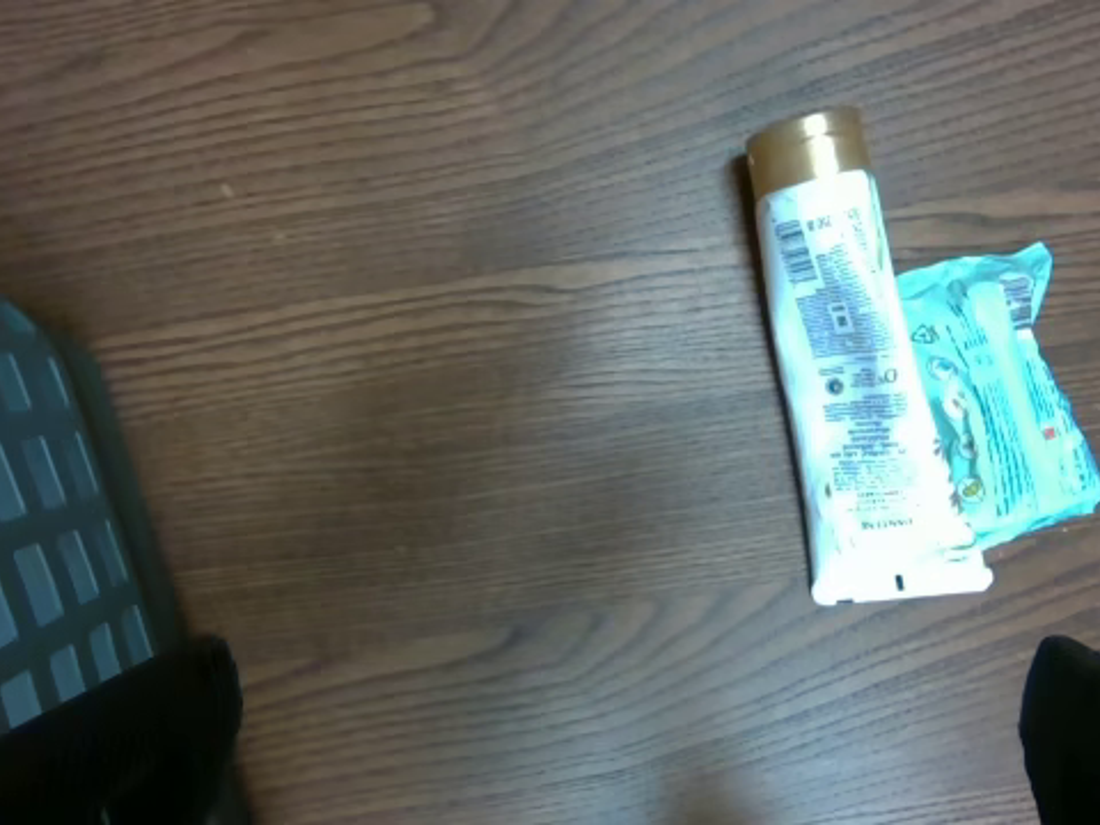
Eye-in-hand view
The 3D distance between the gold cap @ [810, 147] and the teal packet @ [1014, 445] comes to 6.1 in.
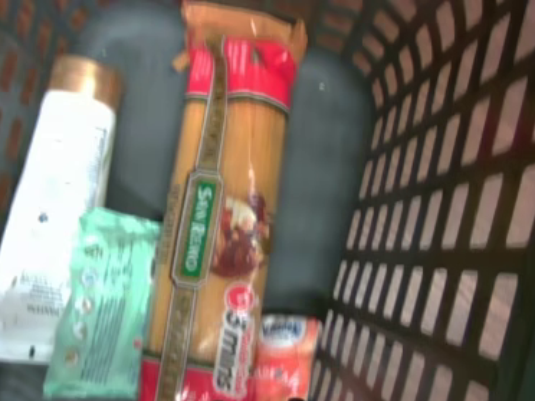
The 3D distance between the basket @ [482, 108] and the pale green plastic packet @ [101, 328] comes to 10.1 in.
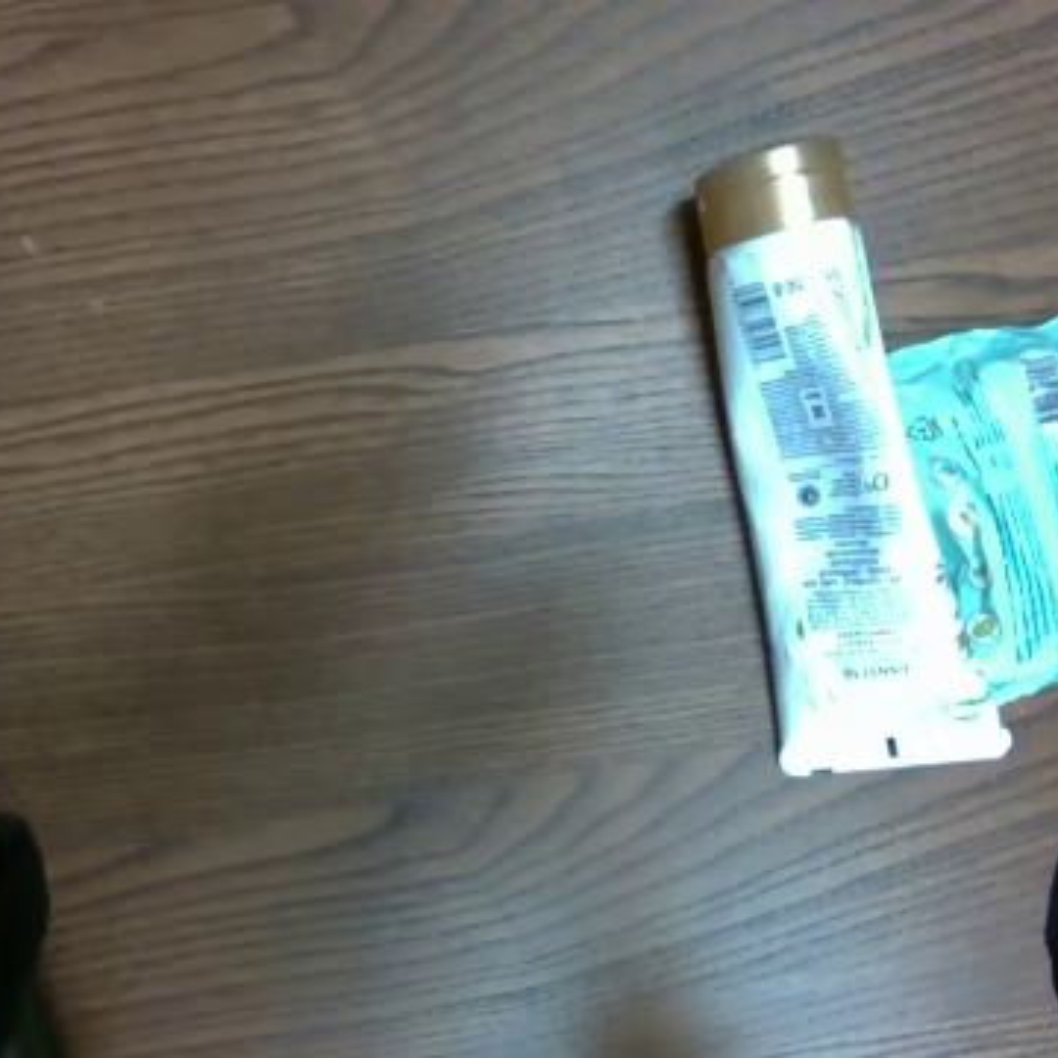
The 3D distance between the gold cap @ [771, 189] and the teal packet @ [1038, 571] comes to 6.1 in.
